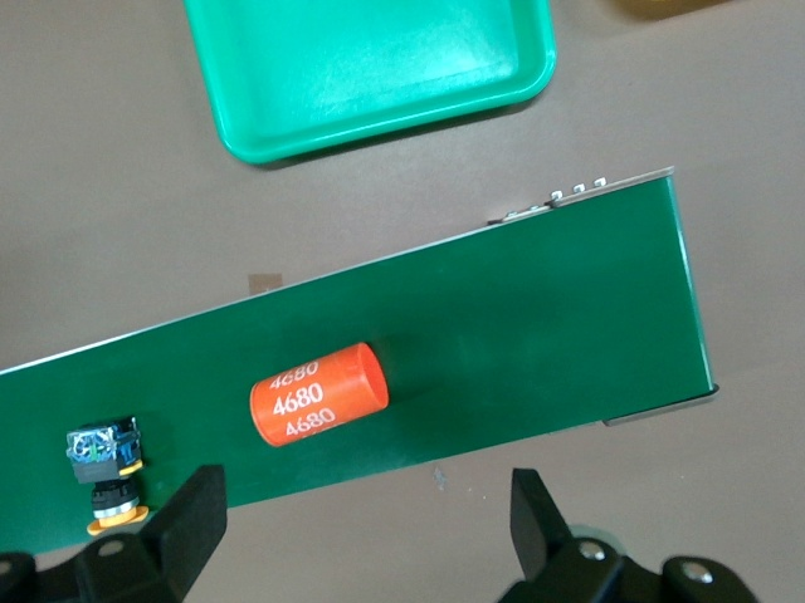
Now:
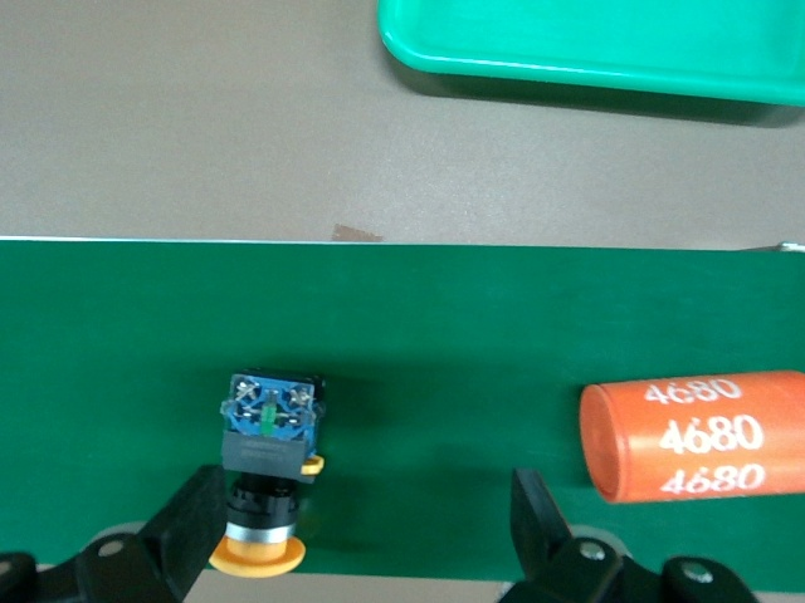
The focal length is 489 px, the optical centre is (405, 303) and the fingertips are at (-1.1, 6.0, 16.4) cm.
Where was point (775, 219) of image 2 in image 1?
[539, 176]
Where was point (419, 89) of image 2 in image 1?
[270, 167]
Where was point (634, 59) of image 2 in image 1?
[403, 98]
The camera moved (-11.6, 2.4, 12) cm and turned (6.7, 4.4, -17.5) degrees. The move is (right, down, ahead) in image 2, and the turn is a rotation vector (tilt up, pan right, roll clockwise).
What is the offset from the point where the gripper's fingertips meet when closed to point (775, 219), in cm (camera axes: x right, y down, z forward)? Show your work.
Match in image 1: (539, 176)
Lens distortion: small
With the camera's turn undone = (539, 176) rotated by (-6.7, -4.4, 17.5) degrees = (520, 275)
Shift in x = 520 - 775 = -255 px
Pixels from centre = 520 - 405 = 115 px
Depth = (focal length * move right - pixels from centre * move ahead) / shift = (489 * (-11.6) - 115 * 12) / (-255) = (-5672.4 - 1380) / (-255) = -7052.4 / (-255) = 27.7 cm
Right of the camera ≈ 21.3 cm
Down from the camera ≈ -4.8 cm
From the fingertips = (right, down, depth) - fingertips = (21.3, -4.8, 27.7) - (-1.1, 6.0, 16.4) = (22.4, -10.8, 11.3) cm
Between the fingers? no
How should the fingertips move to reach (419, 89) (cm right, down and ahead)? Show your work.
Match in image 1: (270, 167)
Lens distortion: small
With the camera's turn undone = (270, 167) rotated by (-6.7, -4.4, 17.5) degrees = (273, 185)
Shift in x = 273 - 419 = -146 px
Pixels from centre = 273 - 405 = -132 px
Depth = (focal length * move right - pixels from centre * move ahead) / shift = (489 * (-11.6) - (-132) * 12) / (-146) = (-5672.4 - (-1584)) / (-146) = -4088.4 / (-146) = 28.0 cm
Right of the camera = (x - centre x) * depth / focal length = (419 - 405) * 28.0 / 489 = 0.8 cm
Down from the camera = (y - centre y) * depth / focal length = (89 - 303) * 28.0 / 489 = -12.3 cm
From the fingertips = (right, down, depth) - fingertips = (0.8, -12.3, 28.0) - (-1.1, 6.0, 16.4) = (1.9, -18.3, 11.6) cm
Between the fingers? no
